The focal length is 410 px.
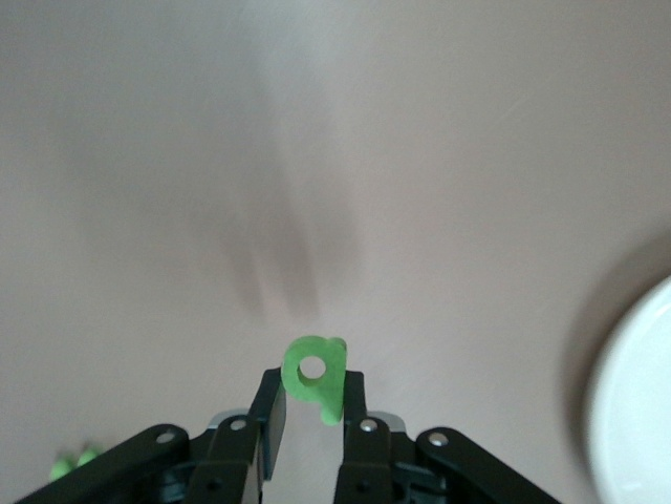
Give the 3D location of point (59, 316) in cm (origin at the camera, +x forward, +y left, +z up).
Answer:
(20.8, 14.5, -3.1)

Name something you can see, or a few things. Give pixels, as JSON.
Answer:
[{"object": "green letter", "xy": [316, 372]}]

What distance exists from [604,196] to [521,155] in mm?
57

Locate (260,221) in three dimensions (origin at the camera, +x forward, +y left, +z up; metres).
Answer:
(0.214, 0.041, 0.019)

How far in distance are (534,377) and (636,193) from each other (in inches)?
4.85

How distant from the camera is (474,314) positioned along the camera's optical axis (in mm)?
232

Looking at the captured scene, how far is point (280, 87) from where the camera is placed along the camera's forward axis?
20.9 centimetres

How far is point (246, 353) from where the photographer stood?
0.220 m

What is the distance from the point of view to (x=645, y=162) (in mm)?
234

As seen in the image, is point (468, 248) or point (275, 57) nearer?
point (275, 57)

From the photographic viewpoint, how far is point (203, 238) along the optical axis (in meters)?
0.212

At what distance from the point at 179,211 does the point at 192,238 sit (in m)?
0.015

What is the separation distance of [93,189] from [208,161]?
0.059 meters

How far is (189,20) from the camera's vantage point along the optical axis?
201mm

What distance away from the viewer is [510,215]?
228 mm

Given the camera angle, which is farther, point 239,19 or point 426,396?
point 426,396

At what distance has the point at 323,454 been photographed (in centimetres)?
23.1
